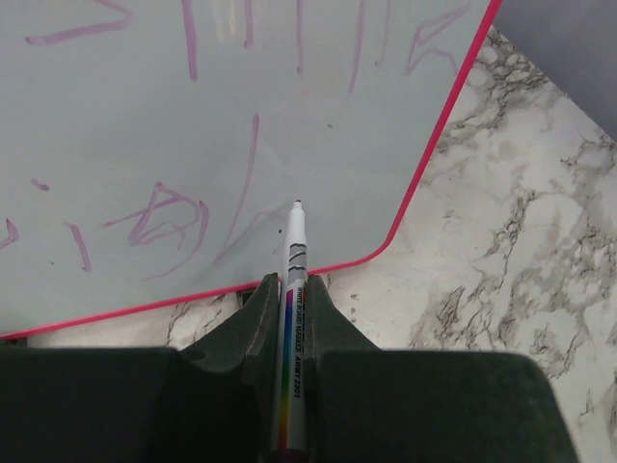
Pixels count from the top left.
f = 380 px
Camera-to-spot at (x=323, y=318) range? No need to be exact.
Around 10 centimeters
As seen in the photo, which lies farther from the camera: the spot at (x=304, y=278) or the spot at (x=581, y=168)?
The spot at (x=581, y=168)
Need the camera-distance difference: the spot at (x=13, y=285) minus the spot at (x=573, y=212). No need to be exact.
Around -20 centimeters
